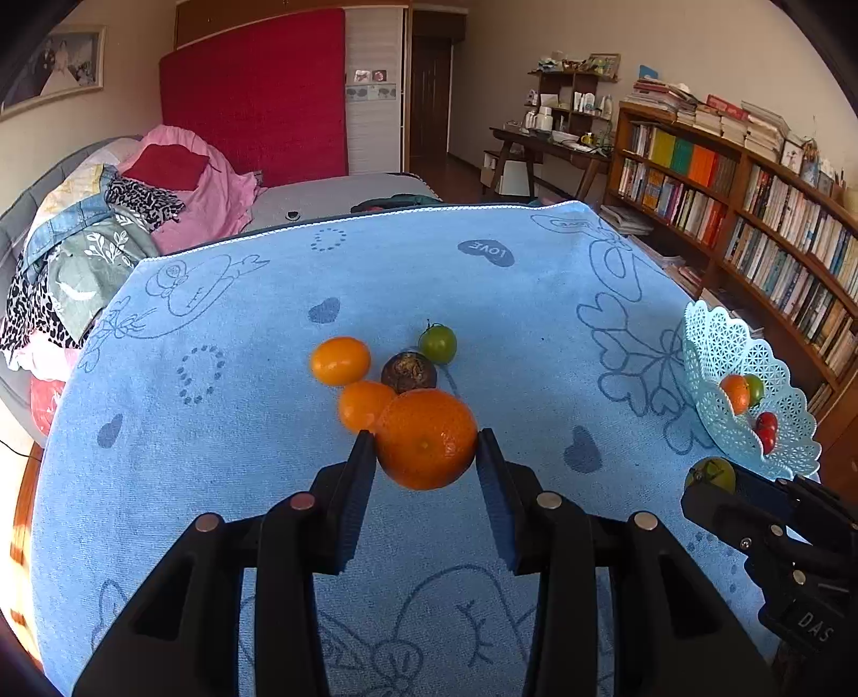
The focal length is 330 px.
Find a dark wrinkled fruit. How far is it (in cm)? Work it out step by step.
Location: (406, 371)
Opposite edges: (381, 376), (434, 367)
Apparent span = √((434 - 381)² + (376 - 367)²) = 54 px
Physical span ≈ 3.8 cm
Depth = focal length × physical span / apparent span = 330 × 3.8 / 54 = 23.2 cm
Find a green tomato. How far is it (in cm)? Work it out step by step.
Location: (439, 340)
Opposite edges: (423, 332), (454, 355)
Apparent span = √((454 - 423)² + (355 - 332)²) = 39 px
Physical span ≈ 3.0 cm
Depth = focal length × physical span / apparent span = 330 × 3.0 / 39 = 25.4 cm
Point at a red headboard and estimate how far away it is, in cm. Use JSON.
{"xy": [290, 86], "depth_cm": 195.5}
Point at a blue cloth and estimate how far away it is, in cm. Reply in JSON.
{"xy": [192, 407], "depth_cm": 21.1}
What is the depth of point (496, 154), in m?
2.580
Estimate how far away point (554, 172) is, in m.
2.332
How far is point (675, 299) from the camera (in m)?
0.357
